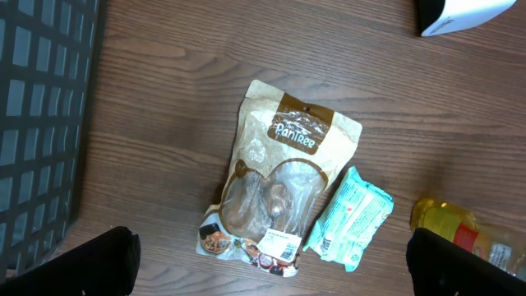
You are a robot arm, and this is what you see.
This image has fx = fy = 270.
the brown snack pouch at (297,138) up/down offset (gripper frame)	down by 0.064 m
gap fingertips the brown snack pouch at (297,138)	0.250 m
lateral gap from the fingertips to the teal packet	right by 0.118 m
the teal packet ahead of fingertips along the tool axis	0.198 m
